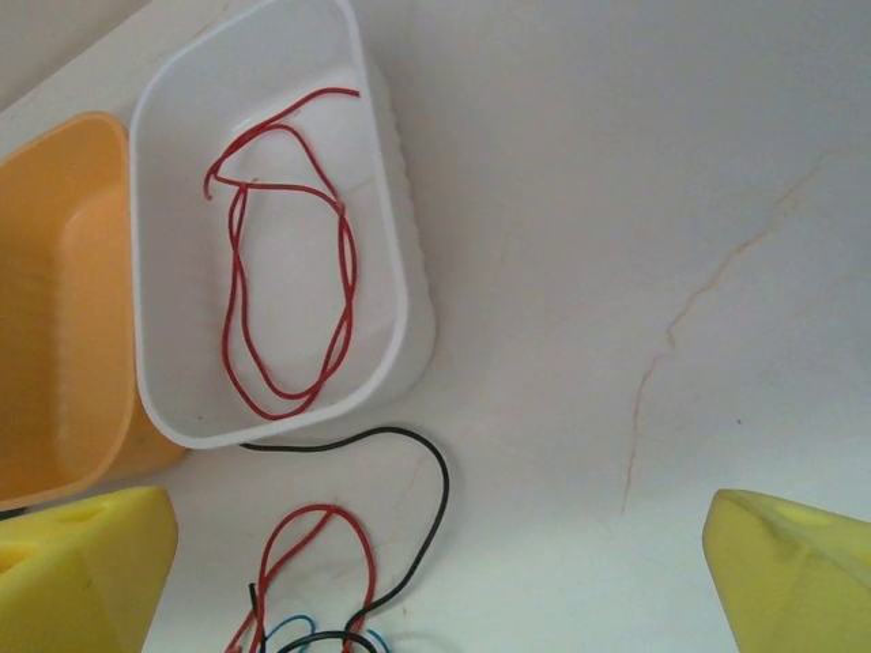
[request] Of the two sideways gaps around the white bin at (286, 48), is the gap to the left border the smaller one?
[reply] Yes.
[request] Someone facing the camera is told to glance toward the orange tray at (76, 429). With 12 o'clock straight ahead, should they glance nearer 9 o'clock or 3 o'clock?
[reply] 3 o'clock.
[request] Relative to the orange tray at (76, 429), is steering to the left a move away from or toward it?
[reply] Toward.
